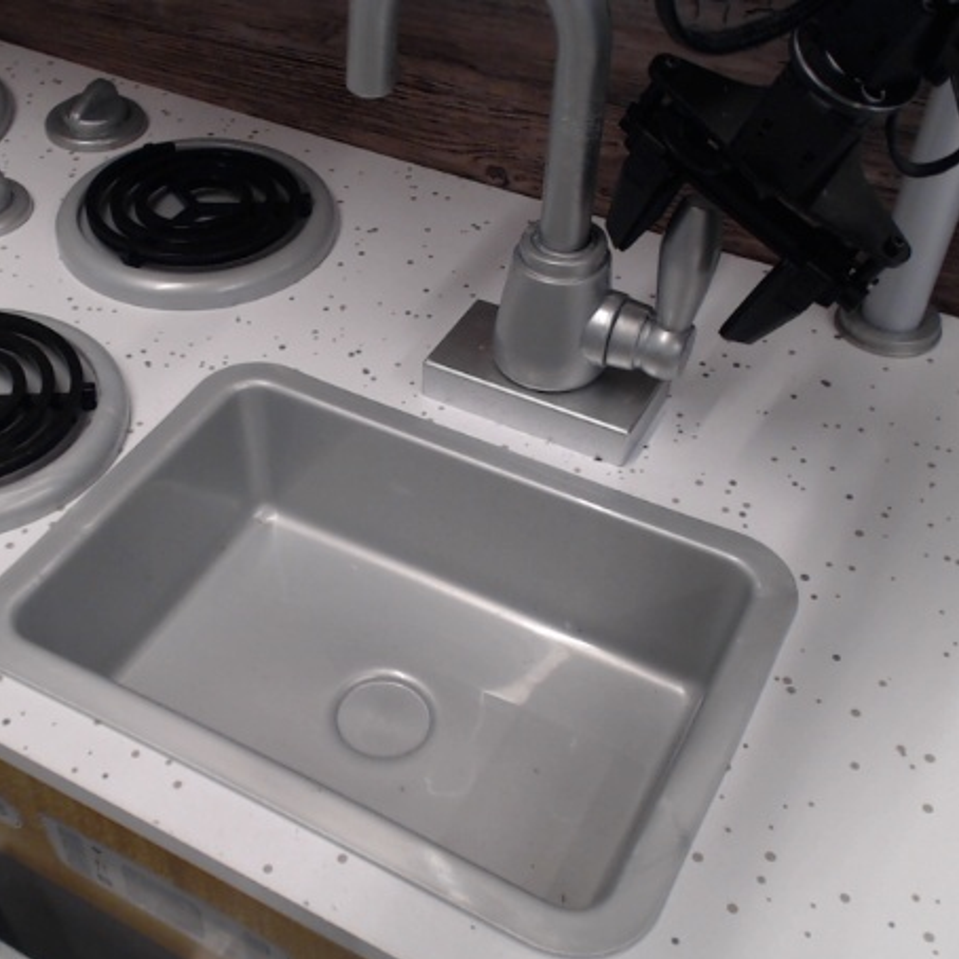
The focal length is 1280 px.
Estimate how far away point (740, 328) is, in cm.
45.4
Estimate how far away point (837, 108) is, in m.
0.368
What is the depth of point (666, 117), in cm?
42.5
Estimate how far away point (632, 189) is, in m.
0.443
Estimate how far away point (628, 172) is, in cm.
43.9
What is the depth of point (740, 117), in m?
0.416
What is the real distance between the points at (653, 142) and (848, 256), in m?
0.073
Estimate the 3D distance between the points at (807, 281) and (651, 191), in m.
0.061
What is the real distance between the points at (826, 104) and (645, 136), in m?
0.064
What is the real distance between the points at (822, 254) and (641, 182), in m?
0.065
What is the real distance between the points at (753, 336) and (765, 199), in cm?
4.9
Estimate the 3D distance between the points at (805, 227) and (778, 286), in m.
0.021
